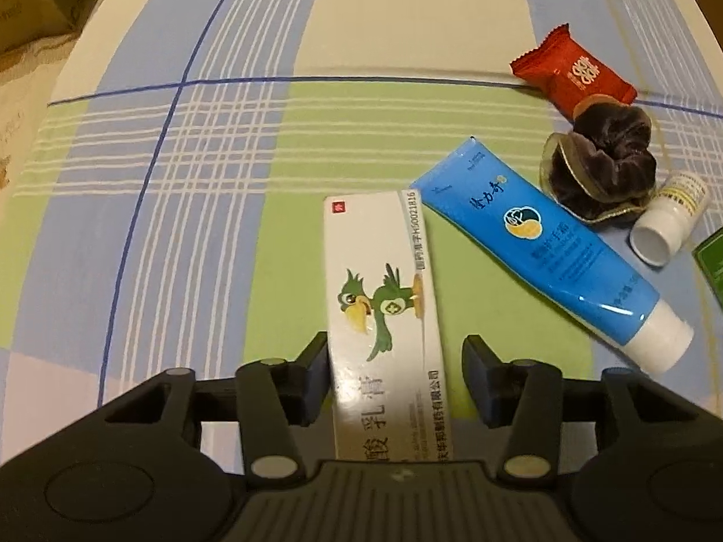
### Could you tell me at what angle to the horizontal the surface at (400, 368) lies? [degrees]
1 degree

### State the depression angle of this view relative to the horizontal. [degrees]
71 degrees

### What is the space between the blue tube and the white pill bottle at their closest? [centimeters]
1.7 centimetres

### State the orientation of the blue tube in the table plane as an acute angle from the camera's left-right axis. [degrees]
50 degrees

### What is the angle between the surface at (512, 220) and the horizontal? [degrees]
11 degrees

